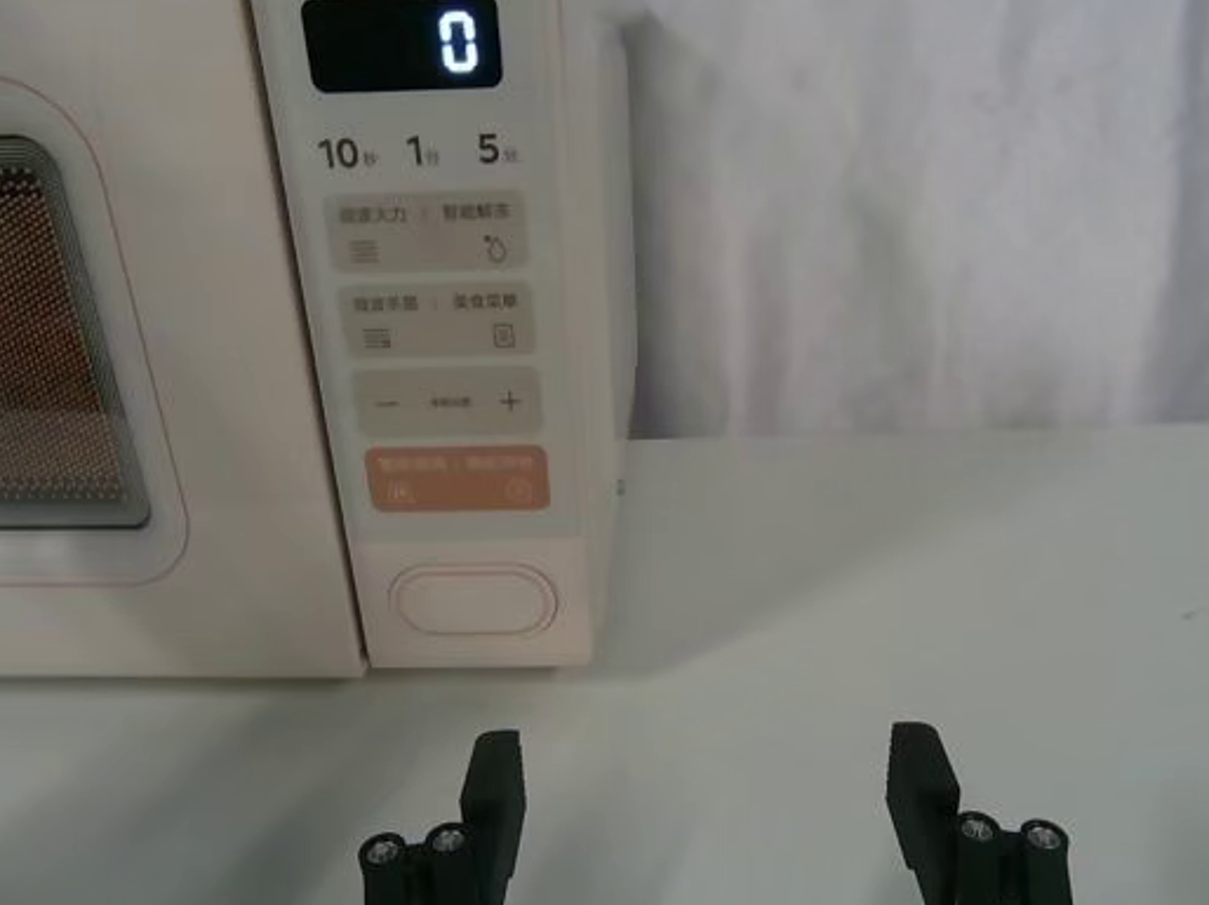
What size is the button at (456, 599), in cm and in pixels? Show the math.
Physical size ≈ 5.6 cm
Edge pixels: (393, 599), (556, 599)
Size in the image = 556 - 393 = 163 px
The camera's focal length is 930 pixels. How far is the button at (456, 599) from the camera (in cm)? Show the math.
Depth = focal length * physical size / size in the image = 930 * 5.6 / 163 = 32.0 cm
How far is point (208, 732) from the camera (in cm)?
32.0
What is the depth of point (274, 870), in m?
0.27
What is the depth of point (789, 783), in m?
0.29
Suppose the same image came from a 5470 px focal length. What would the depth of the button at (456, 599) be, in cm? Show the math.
Depth = focal length * physical size / size in the image = 5470 * 5.6 / 163 = 187.9 cm
